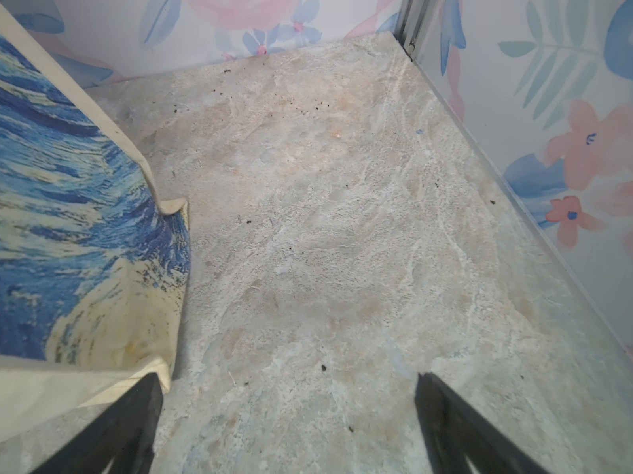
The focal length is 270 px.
camera range to the bag at column 14, row 204: 107 mm
camera range to the point at column 376, row 444: 185 mm
camera range to the point at column 370, row 339: 214 mm
camera range to the point at column 284, row 63: 353 mm
camera range to the point at column 272, row 120: 307 mm
camera range to the point at column 163, row 153: 278 mm
range to the point at column 433, row 242: 253 mm
